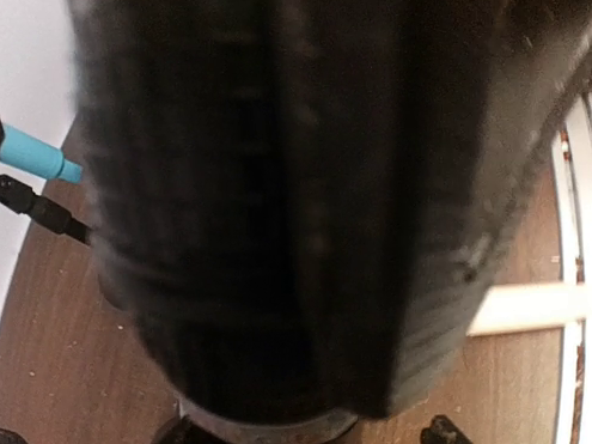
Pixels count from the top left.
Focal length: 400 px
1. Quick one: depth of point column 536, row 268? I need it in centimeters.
It's about 27.0 centimeters away.
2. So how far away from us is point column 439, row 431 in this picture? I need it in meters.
Point column 439, row 431 sits about 0.081 meters away.
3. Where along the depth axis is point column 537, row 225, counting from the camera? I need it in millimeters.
283 millimeters, roughly.
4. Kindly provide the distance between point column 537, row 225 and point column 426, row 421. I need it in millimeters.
It's about 176 millimeters.
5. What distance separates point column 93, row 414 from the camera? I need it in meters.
0.364 meters, roughly.
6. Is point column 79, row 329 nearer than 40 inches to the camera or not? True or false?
true
